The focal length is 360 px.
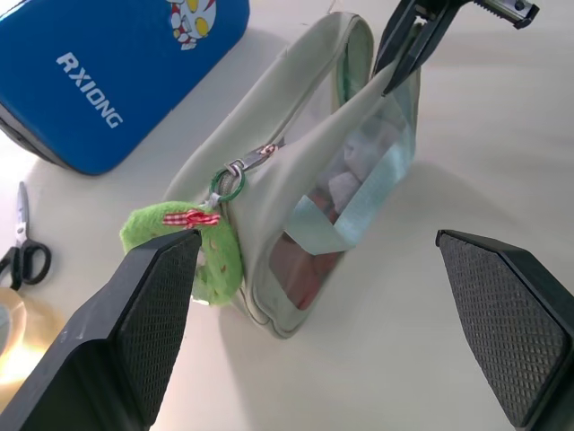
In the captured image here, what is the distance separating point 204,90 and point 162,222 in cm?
35.3

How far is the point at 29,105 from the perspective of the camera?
1.089 ft

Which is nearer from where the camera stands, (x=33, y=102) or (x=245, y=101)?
(x=245, y=101)

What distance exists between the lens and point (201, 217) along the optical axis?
0.597 feet

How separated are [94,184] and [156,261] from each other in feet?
1.37

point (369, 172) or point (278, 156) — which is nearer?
point (278, 156)

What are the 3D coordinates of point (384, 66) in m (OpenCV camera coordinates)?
(0.065, -0.101, 0.236)

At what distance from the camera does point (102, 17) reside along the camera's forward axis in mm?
352

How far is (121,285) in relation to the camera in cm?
6.7

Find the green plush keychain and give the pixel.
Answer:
(223,259)

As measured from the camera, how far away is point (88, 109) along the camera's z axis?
37.7cm

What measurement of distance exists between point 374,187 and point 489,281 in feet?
0.75

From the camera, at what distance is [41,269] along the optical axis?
37.3 centimetres

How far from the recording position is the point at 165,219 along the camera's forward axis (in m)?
0.18

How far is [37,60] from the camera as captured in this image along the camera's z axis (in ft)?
1.05

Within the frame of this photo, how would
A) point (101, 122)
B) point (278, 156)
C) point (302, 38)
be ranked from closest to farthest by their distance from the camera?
point (278, 156) < point (302, 38) < point (101, 122)

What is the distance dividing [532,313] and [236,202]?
149 mm

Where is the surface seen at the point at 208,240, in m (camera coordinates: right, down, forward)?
(-0.041, 0.012, 0.185)
